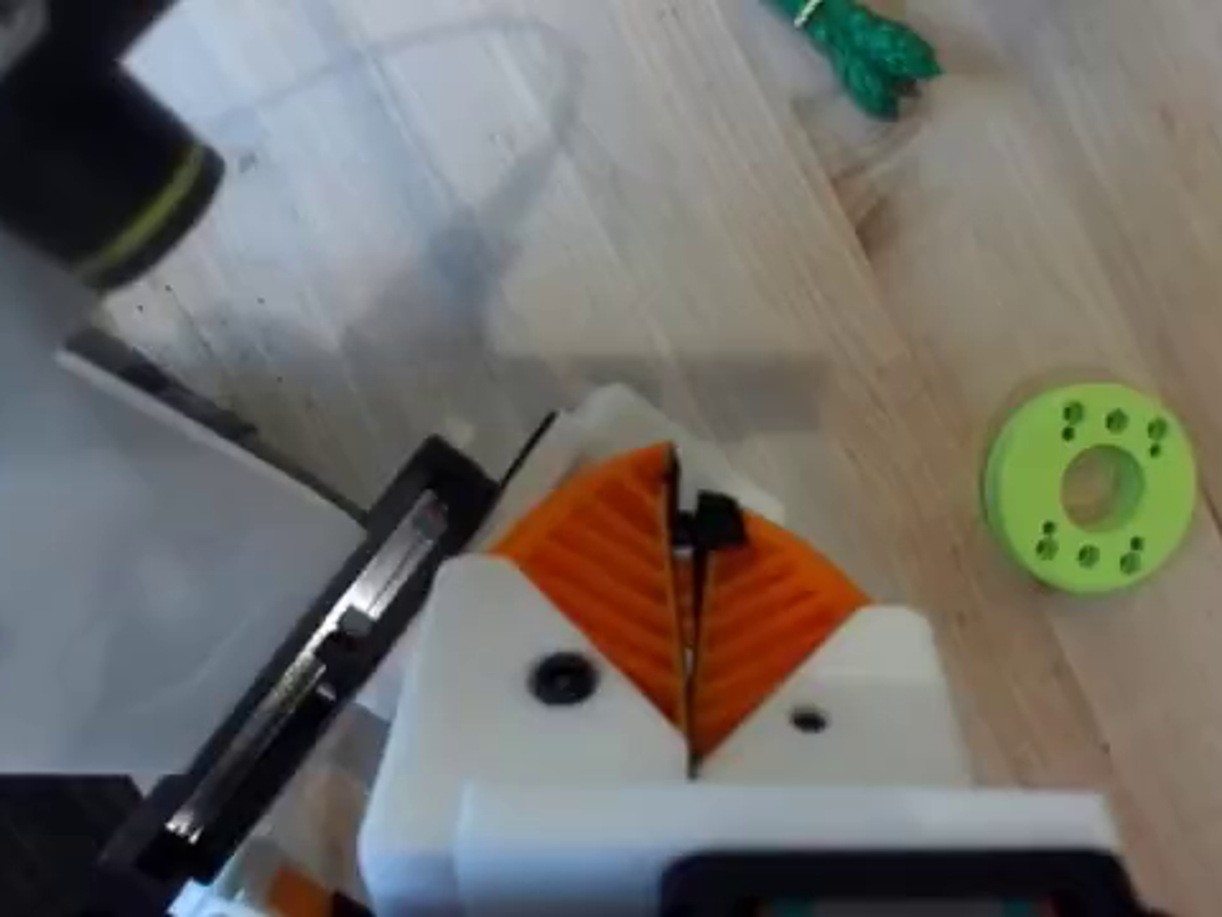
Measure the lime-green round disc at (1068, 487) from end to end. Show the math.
True size ~ 9.0 cm
Edges: (983, 487), (1195, 487)
Size in pixels = 1195 - 983 = 212 px
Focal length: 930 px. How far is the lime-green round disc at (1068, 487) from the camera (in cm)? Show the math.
Depth = focal length * true size / size in pixels = 930 * 9.0 / 212 = 39.5 cm
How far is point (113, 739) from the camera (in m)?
0.147
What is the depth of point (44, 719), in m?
0.133
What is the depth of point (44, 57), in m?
0.082
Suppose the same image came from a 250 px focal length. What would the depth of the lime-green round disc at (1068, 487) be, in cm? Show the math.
Depth = focal length * true size / size in pixels = 250 * 9.0 / 212 = 10.6 cm
